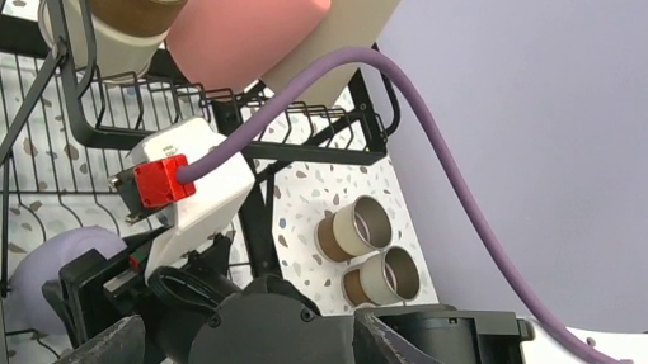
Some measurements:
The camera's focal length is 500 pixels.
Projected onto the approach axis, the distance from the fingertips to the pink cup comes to 25 centimeters.
